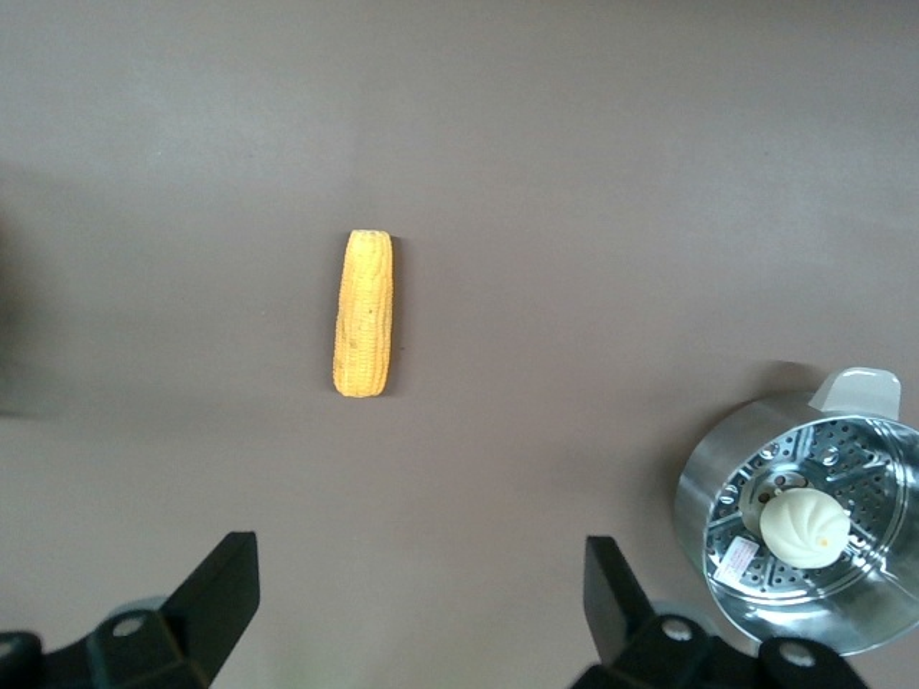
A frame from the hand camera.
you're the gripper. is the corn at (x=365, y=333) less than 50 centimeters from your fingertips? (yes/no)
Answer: Yes
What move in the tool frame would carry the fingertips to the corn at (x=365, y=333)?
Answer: Left: 7.3 centimeters, up: 3.2 centimeters, forward: 34.1 centimeters
